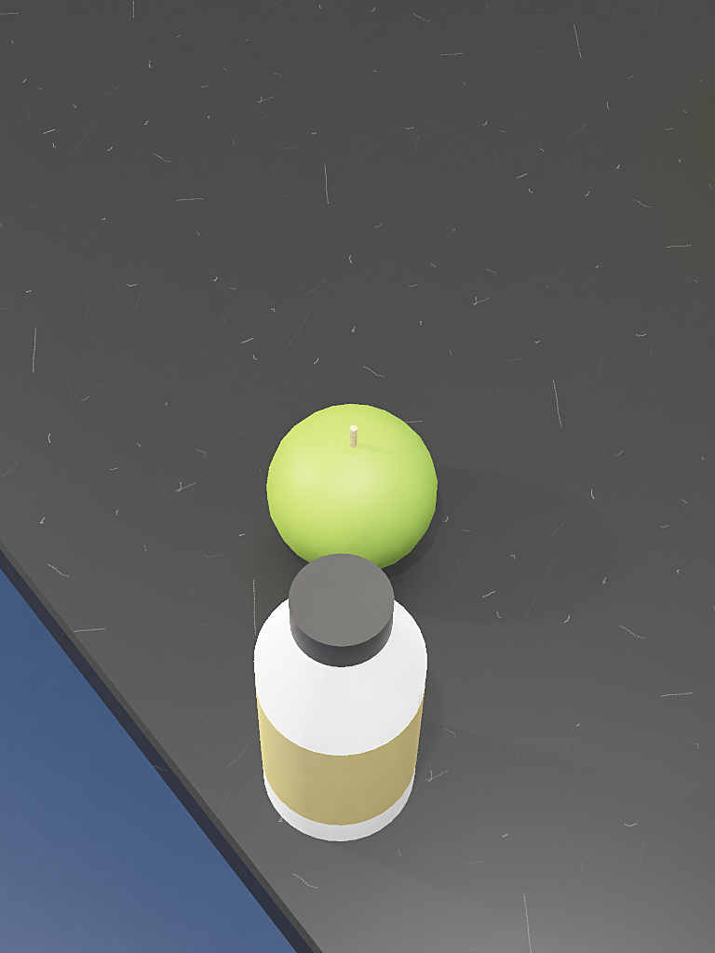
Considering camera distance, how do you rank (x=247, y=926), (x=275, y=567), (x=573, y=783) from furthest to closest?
(x=247, y=926) → (x=275, y=567) → (x=573, y=783)

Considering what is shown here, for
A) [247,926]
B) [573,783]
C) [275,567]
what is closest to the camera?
[573,783]

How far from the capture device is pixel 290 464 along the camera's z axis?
563 mm

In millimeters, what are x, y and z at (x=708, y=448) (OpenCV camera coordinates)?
(139, -11, 630)

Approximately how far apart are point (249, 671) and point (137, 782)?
0.782m

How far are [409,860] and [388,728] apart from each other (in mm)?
84

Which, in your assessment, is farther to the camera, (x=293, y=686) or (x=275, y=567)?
(x=275, y=567)

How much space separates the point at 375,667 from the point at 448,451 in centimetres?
18.2

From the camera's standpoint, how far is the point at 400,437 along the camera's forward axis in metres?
0.566

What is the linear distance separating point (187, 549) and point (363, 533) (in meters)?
0.080

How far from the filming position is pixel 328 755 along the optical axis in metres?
0.479

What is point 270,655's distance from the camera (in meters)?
0.473

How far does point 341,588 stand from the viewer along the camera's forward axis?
17.86 inches

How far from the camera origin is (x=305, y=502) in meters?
0.557

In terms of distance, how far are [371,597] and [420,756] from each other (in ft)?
0.406

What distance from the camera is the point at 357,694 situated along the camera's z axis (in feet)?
1.515

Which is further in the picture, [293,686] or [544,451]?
[544,451]

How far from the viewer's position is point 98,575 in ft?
1.950

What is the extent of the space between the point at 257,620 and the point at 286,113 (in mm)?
262

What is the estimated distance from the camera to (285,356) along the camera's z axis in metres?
0.652

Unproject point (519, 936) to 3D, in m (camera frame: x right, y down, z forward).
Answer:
(0.053, 0.151, 0.523)

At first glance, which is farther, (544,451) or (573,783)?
(544,451)

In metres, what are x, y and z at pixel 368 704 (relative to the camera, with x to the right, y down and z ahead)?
(0.003, 0.067, 0.465)
